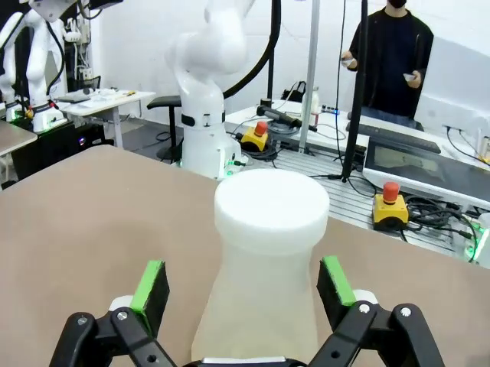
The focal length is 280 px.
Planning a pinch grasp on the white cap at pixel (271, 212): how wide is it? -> 4.7 cm
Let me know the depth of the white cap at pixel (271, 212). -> 10.9 cm
